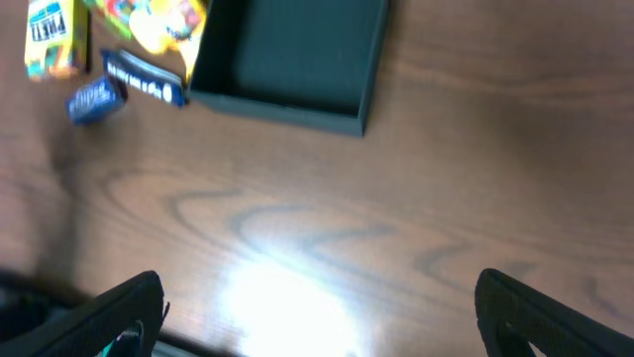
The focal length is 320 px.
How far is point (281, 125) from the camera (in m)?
0.417
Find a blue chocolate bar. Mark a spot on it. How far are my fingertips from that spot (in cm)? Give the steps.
Where the fingertips would meet: pixel (313, 295), depth ≈ 9.5 cm
Blue chocolate bar: pixel (95, 100), depth ≈ 44.1 cm
Ahead = object depth − fingertip depth = 44.1 − 9.5 = 34.6 cm
Right of the fingertips ≈ -30.2 cm
Down from the fingertips ≈ -14.1 cm
Total distance = √(ahead² + right² + down²) = √(34.6² + (-30.2)² + (-14.1)²) = 48.0 cm
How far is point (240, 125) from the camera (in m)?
0.427
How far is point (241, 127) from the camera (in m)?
0.426
